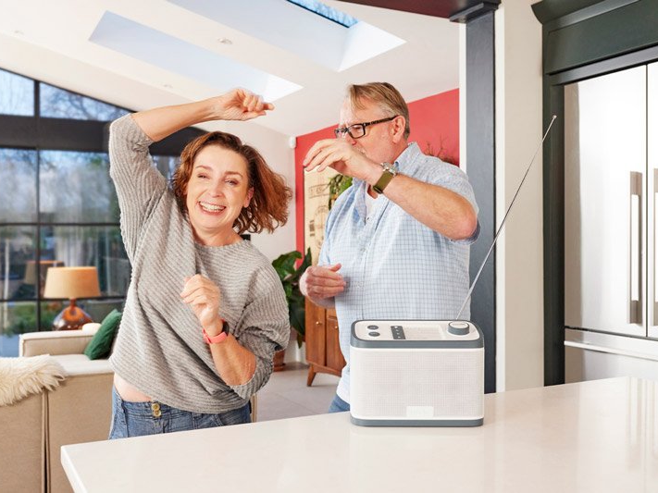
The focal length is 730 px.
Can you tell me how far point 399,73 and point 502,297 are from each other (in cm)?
223

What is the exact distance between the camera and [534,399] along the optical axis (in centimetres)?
153

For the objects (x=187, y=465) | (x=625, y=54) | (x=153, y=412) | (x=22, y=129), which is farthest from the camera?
(x=22, y=129)

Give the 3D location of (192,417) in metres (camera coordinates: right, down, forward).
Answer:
(-0.30, 0.37, 1.58)

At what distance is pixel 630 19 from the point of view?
2.79m

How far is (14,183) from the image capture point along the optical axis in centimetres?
713

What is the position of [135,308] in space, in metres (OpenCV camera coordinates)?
(-0.42, 0.13, 1.55)

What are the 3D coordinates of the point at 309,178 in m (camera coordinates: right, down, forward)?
(-0.19, -0.66, 7.08)

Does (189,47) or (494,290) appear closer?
(494,290)

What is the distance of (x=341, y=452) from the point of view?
1161 millimetres

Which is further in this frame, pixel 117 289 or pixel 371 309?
pixel 117 289

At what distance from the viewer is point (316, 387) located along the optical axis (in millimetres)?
6128

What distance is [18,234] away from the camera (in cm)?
714

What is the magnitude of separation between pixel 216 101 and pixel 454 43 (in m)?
2.91

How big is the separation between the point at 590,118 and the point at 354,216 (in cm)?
153

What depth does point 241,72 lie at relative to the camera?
6317mm

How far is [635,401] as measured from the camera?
154cm

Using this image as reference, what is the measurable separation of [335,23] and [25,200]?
12.7 ft

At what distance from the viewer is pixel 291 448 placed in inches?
46.4

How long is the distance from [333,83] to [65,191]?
3.42 meters

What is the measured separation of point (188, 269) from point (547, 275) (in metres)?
2.08

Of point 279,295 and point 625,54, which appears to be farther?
point 625,54

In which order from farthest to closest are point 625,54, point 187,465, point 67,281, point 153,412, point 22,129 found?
point 22,129 → point 67,281 → point 625,54 → point 153,412 → point 187,465
